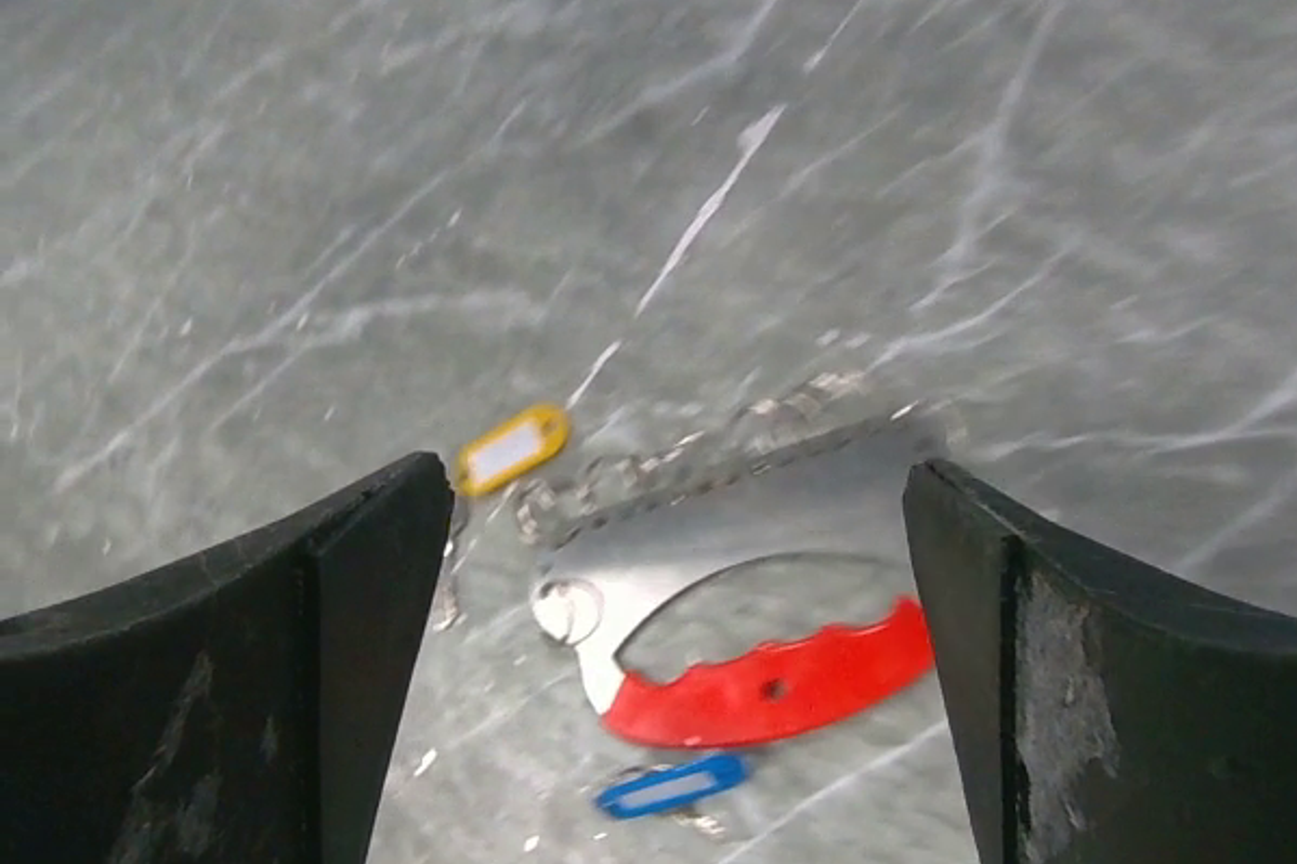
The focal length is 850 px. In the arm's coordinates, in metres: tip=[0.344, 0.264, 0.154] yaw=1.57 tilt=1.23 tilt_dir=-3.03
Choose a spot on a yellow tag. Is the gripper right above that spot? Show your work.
Yellow tag: at (531, 438)
Where the gripper would land: (832, 554)
Gap right in the picture: about -0.111 m
Gap up in the picture: about 0.047 m
Picture right, in the arm's axes = (cos(yaw), sin(yaw)) = (cos(1.57), sin(1.57)) = (0.001, 1.000)
Picture up, in the arm's axes = (-sin(yaw), cos(yaw)) = (-1.000, 0.001)
Move = gap right * picture right + gap up * picture up = -0.111 * (0.001, 1.000) + 0.047 * (-1.000, 0.001) = (-0.047, -0.111) m
New position = tip + move = (0.344, 0.264) + (-0.047, -0.111) = (0.297, 0.153) m
Length of the move = sqrt((-0.047)^2 + (-0.111)^2) = 0.121 m
Lined up (within 0.02 m)? 0.121 >= 0.02, so no
